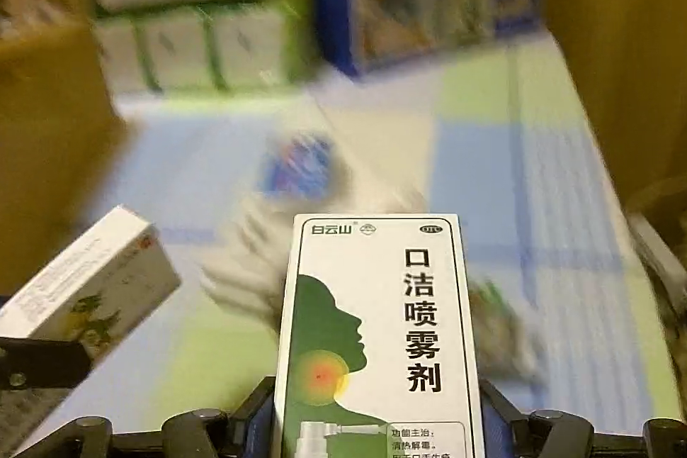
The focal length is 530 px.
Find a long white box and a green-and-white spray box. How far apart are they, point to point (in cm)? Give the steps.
Long white box: at (86, 291), depth ≈ 17.8 cm
Green-and-white spray box: at (377, 354), depth ≈ 13.1 cm
Difference across the image ≈ 11.0 cm
Depth difference = 17.8 - 13.1 = 4.7 cm
Distance = √(difference across the image² + depth difference²) = √(11.0² + 4.7²) = 12.0 cm
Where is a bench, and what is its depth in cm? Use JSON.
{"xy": [520, 169], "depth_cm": 43.1}
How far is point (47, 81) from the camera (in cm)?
35.7
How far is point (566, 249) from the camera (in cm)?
36.6
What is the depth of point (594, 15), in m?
0.639
